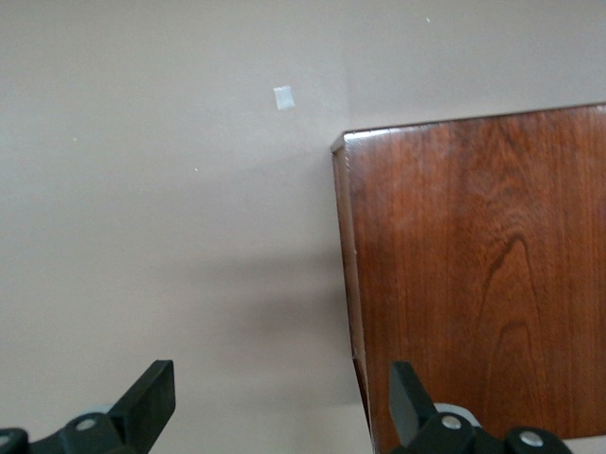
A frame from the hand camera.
Question: The point at (192, 135) — depth? A rough figure will do.
Answer: 54 centimetres.

Question: Could you estimate how much farther the point at (92, 113) is from the camera than the point at (487, 293)? A rough figure will do.
Answer: 17 centimetres.

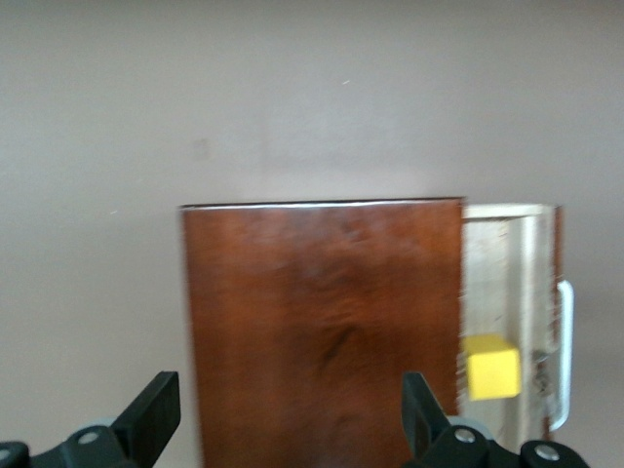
Question: The point at (351, 296) — depth? A rough figure will do.
Answer: 34 centimetres.

Question: Could you estimate how much farther the point at (477, 155) is from the camera than the point at (316, 257)? A rough figure will do.
Answer: 18 centimetres.

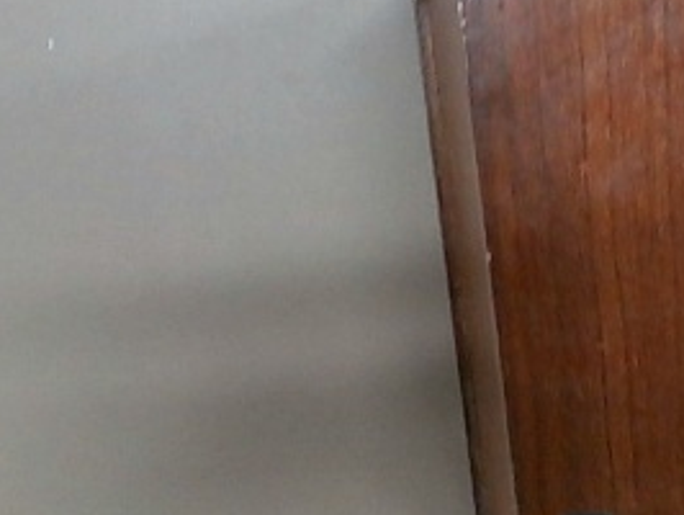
Question: The point at (351, 441) — depth? A rough figure will do.
Answer: 59 centimetres.

Question: Could you estimate how much farther the point at (163, 397) is from the camera than the point at (536, 392)? A rough figure will do.
Answer: 22 centimetres.

